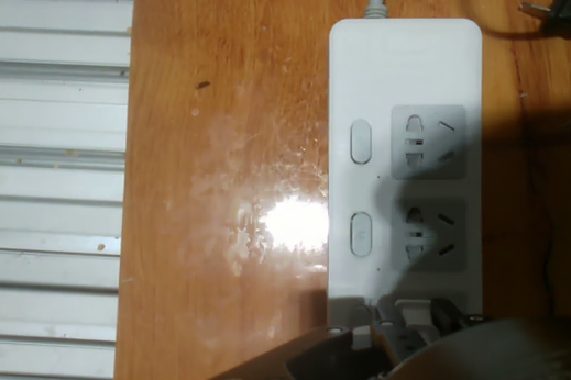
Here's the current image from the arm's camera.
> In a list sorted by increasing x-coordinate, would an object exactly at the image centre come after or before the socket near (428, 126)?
before
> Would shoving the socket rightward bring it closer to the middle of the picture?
no
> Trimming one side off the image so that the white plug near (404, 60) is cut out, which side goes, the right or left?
right
